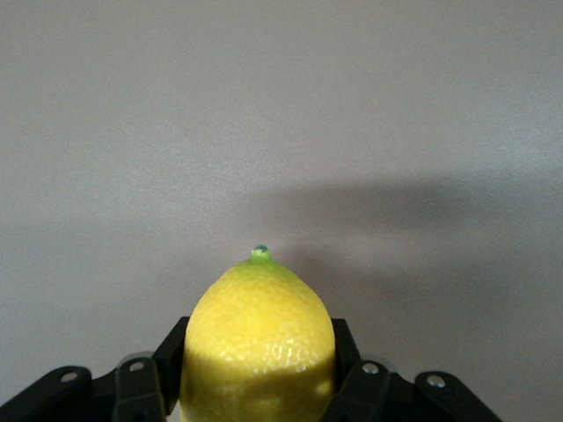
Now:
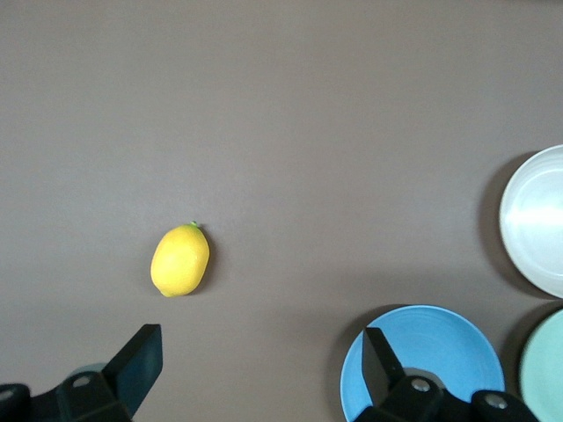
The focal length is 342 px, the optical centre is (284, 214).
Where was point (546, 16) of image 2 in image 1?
out of view
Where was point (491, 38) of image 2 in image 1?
out of view
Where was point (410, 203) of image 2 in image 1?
out of view
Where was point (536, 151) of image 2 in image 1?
out of view
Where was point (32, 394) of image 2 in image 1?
on the gripper
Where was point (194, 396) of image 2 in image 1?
out of view
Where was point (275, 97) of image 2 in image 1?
out of view
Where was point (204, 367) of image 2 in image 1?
out of view
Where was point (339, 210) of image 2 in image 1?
out of view
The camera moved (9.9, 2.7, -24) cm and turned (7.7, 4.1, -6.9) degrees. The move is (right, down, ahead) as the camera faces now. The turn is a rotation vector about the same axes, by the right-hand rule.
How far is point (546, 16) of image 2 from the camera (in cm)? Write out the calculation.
In image 1: out of view, so can't triangulate
Depth ~ 47.2 cm
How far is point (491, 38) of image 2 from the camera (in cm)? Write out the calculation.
In image 1: out of view, so can't triangulate
Depth ~ 46.9 cm
